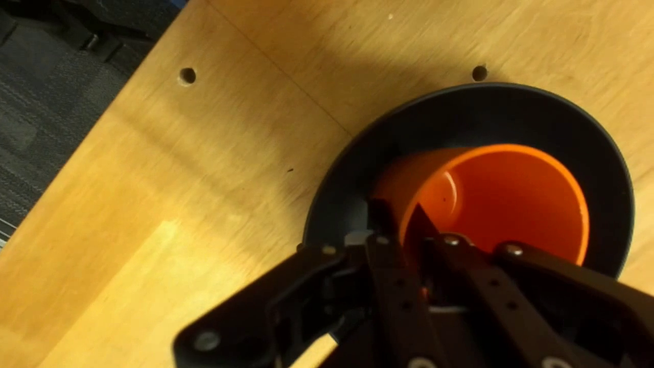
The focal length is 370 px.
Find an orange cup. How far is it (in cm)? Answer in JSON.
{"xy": [506, 200], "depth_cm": 19.5}
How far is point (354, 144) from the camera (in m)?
0.176
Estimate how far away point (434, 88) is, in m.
0.229
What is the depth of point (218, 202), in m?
0.245
